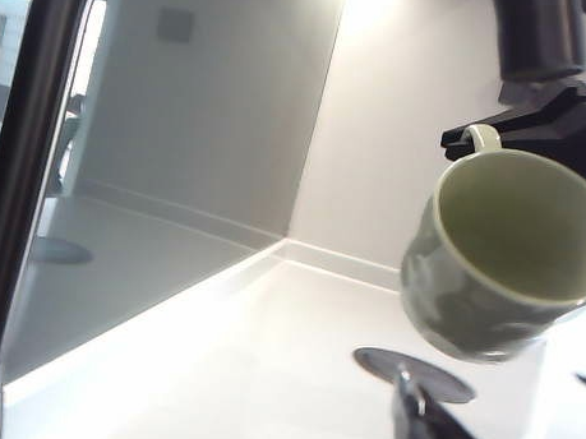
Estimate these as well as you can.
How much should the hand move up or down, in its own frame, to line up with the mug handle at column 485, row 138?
down: 8.0 cm
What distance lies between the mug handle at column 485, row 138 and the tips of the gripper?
31.3 cm
